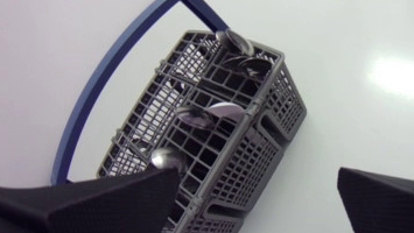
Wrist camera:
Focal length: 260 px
Is the cutlery basket at column 206, row 135 less than 50 centimetres from the camera? Yes or no? yes
Is the point at column 346, row 51 less than 20 centimetres from the camera? Yes or no? no
Is the point at column 203, row 195 less than 10 centimetres from the camera? Yes or no? no
Is the point at column 105, row 25 less than 36 centimetres from the camera? Yes or no? no
Is the point at column 54, row 63 less than 100 centimetres from the camera? Yes or no? yes
Is the point at column 238, row 140 less than 10 centimetres from the camera? Yes or no? no
In this picture, how far from the camera is the point at column 193, row 199? 21.5 centimetres
